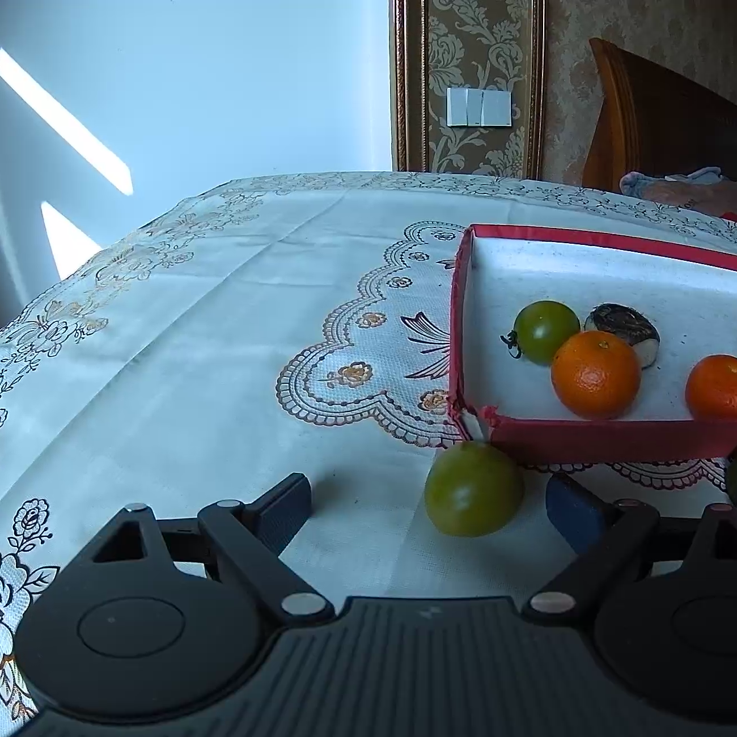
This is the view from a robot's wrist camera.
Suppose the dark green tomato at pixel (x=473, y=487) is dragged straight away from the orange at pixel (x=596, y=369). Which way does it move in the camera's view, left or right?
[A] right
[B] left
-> B
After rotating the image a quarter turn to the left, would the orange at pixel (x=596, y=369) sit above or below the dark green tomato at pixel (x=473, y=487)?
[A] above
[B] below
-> A
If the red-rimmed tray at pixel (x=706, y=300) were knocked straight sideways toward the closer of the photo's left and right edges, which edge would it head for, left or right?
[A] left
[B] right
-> B
